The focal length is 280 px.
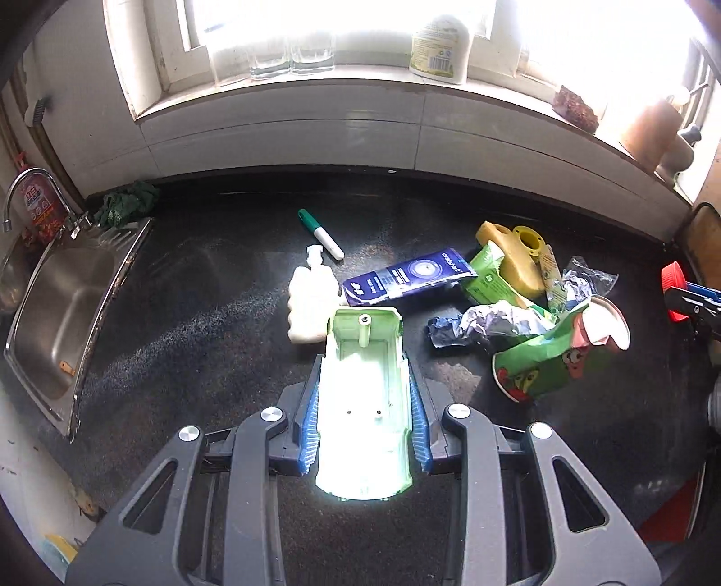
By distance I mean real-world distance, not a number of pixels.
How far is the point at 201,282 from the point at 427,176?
13.28 inches

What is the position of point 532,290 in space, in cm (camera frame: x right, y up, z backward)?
(18.7, 0.1, -26.3)

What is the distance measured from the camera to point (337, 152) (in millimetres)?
352

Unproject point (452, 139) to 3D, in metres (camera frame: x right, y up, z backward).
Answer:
(0.120, 0.203, -0.314)

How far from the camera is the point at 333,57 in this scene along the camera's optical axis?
0.912 feet

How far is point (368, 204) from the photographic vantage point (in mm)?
383

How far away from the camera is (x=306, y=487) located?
197 mm

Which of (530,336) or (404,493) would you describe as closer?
(404,493)

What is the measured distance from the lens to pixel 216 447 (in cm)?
6.8

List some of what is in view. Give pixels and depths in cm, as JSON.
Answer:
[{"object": "pale green plastic shell", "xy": [364, 406], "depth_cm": 10.5}]

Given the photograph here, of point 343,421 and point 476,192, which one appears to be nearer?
point 343,421

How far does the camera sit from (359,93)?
275 millimetres

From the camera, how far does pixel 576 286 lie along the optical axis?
259 millimetres

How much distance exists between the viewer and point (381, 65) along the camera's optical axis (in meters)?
0.300

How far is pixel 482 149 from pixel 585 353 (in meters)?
0.288

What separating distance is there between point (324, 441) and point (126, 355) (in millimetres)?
326

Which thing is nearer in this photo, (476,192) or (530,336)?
(530,336)

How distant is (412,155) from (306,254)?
19.8 cm
